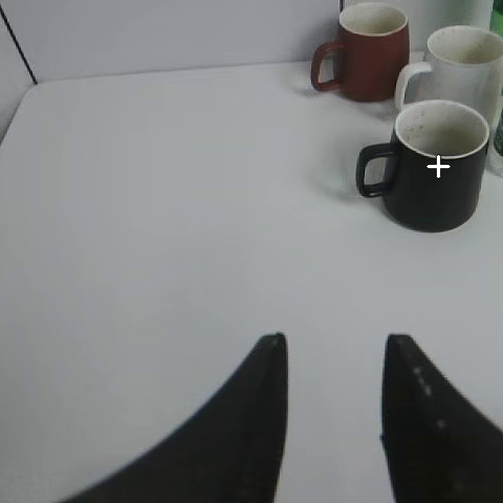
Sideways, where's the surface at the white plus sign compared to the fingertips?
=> Right by 9.0 centimeters.
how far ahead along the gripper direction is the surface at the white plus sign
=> 31.6 centimeters.
